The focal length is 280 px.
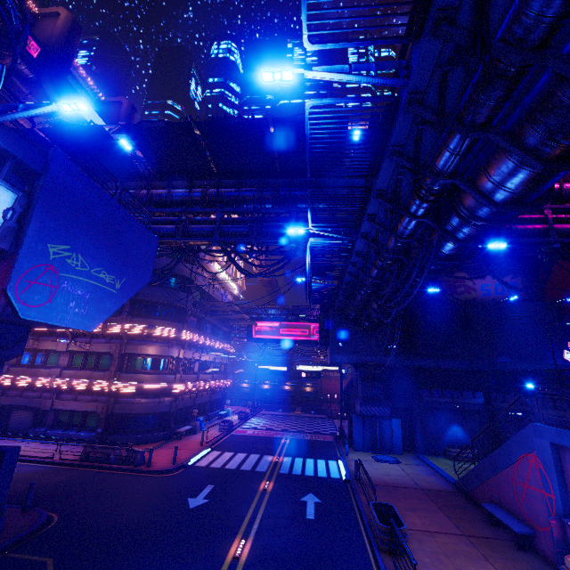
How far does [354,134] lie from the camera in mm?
7840

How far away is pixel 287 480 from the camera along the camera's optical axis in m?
17.4

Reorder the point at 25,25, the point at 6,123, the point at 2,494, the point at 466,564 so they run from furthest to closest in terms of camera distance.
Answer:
the point at 6,123
the point at 25,25
the point at 2,494
the point at 466,564

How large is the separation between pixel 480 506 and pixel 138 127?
90.1 feet

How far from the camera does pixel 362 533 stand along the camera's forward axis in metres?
11.9

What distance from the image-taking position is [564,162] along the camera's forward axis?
5555 millimetres

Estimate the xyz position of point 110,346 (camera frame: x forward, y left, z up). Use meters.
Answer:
(24.48, 14.96, -5.32)

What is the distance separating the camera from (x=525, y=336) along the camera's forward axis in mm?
25422

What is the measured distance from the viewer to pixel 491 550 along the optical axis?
1084 centimetres

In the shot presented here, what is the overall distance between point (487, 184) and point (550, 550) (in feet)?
43.8

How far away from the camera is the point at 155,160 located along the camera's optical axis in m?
18.8

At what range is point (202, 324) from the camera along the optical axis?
110 ft

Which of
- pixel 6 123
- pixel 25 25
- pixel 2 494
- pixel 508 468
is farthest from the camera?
pixel 6 123

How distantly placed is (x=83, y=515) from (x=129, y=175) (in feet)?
64.0

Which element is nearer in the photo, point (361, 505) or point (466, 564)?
point (466, 564)

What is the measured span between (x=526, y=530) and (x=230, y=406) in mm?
44442

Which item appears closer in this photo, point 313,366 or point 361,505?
point 361,505

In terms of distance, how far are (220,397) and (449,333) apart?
29360 millimetres

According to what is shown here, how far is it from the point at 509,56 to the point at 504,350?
27674mm

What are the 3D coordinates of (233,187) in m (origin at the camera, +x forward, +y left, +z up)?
(20.38, 3.66, 6.97)

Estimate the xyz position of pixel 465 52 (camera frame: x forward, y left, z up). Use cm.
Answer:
(511, -323, 417)

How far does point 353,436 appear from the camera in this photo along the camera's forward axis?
24906 mm

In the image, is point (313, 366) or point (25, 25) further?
point (313, 366)
